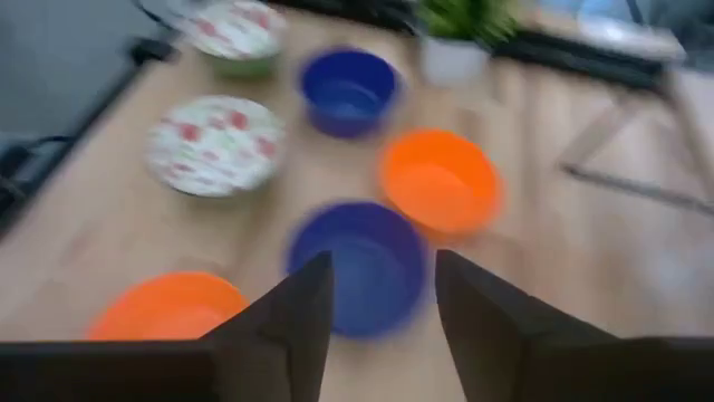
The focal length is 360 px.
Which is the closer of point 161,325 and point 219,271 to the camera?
point 161,325

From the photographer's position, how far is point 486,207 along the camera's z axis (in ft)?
1.16

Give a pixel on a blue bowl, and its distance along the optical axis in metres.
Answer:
[359,268], 0.326 metres

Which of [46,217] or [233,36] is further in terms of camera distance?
[233,36]

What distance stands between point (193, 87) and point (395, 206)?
28.3 cm

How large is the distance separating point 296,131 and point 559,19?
50.0cm

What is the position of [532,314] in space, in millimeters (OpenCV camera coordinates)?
(33, 21, 68)

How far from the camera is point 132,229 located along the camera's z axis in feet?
1.06

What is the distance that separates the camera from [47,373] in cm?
3.5

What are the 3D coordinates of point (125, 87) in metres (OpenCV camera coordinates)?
(-0.267, -0.136, 0.417)

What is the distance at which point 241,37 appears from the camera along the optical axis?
45.5 centimetres

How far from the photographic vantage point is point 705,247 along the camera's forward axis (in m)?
0.39

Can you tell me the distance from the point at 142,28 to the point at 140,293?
429mm

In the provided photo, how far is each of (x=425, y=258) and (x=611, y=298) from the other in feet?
0.65

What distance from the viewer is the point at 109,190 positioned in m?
0.34

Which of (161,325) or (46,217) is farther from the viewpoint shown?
(46,217)

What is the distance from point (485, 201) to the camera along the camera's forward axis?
35.8cm

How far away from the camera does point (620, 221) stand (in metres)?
0.39
